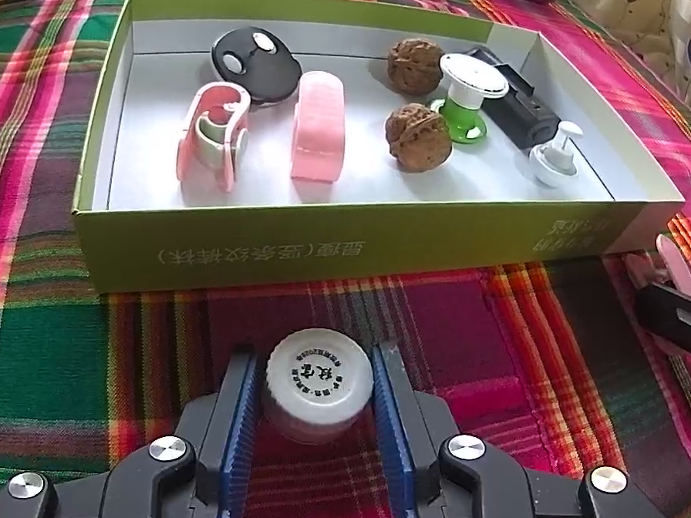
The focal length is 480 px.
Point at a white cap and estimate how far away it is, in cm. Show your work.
Pixel: (320, 378)
Opposite edges: (313, 443), (324, 328)
Span in the image = sqrt((324 - 313)**2 + (443 - 328)**2) = 116 px
True span ~ 2.9 cm
Depth = focal length * true span / span in the image = 480 * 2.9 / 116 = 12.0 cm
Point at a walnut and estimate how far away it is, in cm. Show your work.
Pixel: (419, 138)
Opposite edges: (407, 103), (427, 170)
Span in the image = sqrt((427 - 407)**2 + (170 - 103)**2) = 70 px
True span ~ 2.8 cm
Depth = focal length * true span / span in the image = 480 * 2.8 / 70 = 19.2 cm
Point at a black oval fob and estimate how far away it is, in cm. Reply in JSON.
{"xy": [251, 58], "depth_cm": 19.6}
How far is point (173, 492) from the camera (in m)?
0.071
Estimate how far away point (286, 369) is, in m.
0.112
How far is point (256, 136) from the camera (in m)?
0.191
